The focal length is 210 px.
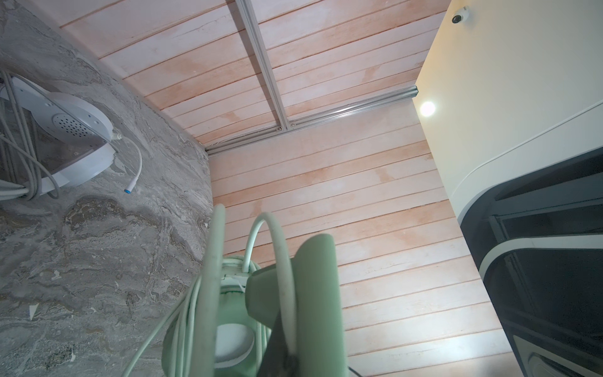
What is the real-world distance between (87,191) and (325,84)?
2.456ft

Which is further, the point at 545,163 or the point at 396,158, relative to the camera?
the point at 545,163

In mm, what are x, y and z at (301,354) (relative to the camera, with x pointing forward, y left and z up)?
(65, -2, -46)

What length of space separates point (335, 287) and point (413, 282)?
86.5 centimetres

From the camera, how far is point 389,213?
0.846 meters

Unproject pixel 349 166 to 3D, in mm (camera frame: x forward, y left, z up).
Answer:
(904, -230, 111)

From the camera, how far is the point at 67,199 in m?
0.372

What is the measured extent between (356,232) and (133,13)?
2.879 feet

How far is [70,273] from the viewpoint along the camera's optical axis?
352 mm

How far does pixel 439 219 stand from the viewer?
814 mm

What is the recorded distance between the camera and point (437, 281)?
2.524 ft

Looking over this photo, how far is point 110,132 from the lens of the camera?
383 mm

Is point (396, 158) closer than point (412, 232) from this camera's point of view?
No

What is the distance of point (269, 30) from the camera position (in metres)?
0.571

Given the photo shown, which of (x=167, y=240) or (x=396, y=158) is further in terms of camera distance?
(x=396, y=158)

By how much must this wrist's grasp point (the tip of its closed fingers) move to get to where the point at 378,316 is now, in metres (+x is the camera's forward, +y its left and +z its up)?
(0.680, -0.307, -0.367)

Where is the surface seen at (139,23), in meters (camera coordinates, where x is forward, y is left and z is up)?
(0.480, 0.352, 0.364)

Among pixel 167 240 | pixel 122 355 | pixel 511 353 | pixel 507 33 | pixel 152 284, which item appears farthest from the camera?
pixel 507 33

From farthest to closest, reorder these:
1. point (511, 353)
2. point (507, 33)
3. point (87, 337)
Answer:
point (507, 33)
point (511, 353)
point (87, 337)

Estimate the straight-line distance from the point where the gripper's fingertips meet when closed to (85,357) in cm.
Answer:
46.9

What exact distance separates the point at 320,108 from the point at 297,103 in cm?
11.9

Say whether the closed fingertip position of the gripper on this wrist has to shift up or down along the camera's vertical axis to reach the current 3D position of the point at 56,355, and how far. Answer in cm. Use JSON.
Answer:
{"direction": "down", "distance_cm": 17.1}

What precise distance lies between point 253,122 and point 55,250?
707 millimetres

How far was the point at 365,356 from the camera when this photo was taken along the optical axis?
75.2 cm

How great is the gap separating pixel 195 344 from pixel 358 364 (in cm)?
89.7

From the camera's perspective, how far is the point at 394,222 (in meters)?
0.836

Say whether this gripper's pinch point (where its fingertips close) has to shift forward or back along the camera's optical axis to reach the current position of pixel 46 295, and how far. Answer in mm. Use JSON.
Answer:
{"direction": "forward", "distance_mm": 221}
